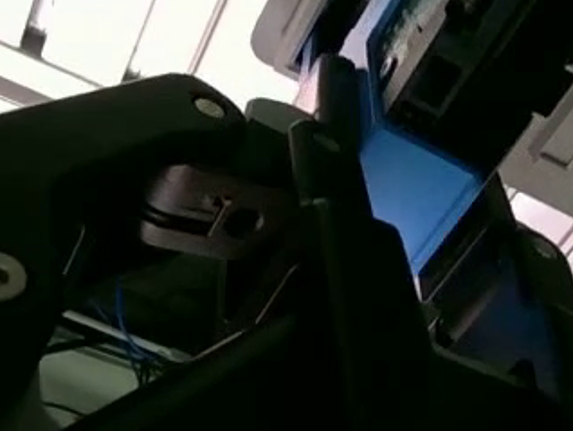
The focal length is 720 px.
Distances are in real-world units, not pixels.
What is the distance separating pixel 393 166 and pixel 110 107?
49mm

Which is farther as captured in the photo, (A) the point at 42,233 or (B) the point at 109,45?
(B) the point at 109,45

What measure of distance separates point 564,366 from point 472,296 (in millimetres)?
35

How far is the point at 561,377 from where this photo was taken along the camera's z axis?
87 mm

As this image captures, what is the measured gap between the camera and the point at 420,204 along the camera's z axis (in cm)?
12.7

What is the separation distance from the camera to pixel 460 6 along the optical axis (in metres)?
0.110

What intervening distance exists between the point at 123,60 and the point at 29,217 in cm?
21.5

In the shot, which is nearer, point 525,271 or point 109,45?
point 525,271

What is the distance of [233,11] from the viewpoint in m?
0.266

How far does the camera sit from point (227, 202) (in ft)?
0.353

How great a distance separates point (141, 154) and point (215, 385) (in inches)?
1.36

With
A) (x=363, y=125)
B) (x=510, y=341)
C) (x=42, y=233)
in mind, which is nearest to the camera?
(x=42, y=233)

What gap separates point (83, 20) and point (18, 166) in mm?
206

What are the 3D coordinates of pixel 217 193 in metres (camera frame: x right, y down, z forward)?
(-0.010, -0.003, 0.106)

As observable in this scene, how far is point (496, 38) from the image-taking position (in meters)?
0.109

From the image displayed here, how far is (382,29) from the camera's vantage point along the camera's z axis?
0.144 meters

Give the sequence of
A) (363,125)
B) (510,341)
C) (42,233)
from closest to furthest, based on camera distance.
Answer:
(42,233), (510,341), (363,125)

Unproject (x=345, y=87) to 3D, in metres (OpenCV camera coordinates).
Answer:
(0.012, -0.025, 0.140)

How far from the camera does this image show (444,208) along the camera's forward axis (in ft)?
0.417

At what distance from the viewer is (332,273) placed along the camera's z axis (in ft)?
0.278

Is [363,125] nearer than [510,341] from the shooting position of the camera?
No

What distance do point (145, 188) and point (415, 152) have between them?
47 millimetres

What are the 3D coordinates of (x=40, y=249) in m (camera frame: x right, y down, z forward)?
(-0.025, 0.003, 0.074)
